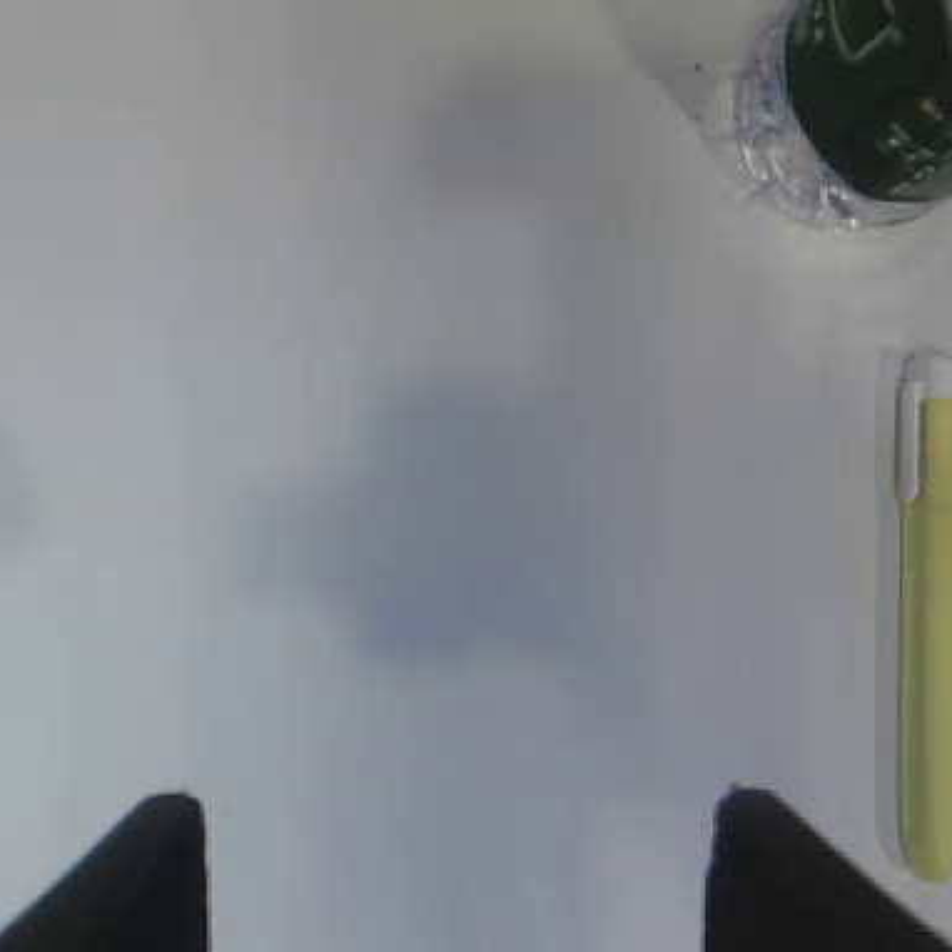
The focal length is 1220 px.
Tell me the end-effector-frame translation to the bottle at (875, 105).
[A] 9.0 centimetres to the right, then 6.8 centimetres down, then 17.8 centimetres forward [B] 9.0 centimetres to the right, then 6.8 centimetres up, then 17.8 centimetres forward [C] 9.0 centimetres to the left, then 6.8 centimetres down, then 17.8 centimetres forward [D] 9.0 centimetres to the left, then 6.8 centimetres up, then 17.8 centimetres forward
B
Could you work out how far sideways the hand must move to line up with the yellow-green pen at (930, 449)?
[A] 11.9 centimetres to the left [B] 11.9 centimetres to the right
B
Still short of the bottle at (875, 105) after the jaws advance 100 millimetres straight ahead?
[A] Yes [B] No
A
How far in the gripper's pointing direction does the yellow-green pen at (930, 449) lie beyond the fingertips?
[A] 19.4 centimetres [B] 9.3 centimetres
A
